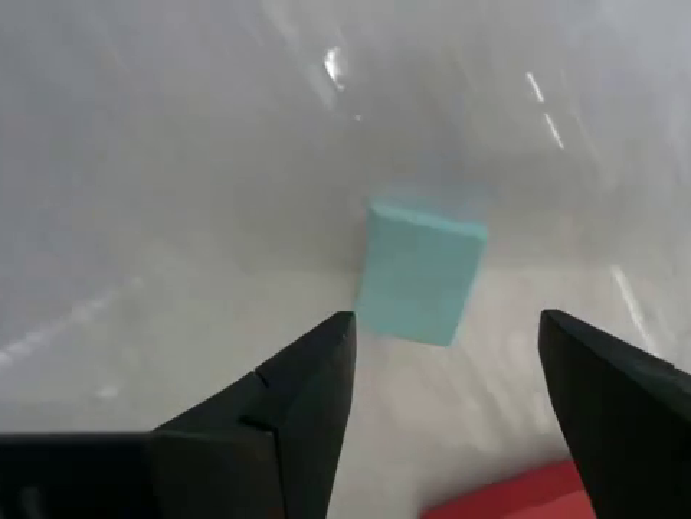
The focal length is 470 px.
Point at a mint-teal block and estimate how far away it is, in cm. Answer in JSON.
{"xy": [418, 271], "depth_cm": 13.2}
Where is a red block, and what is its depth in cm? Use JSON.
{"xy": [518, 498], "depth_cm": 15.1}
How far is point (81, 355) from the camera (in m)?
0.15
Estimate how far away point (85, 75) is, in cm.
12.3
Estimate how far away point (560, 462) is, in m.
0.16
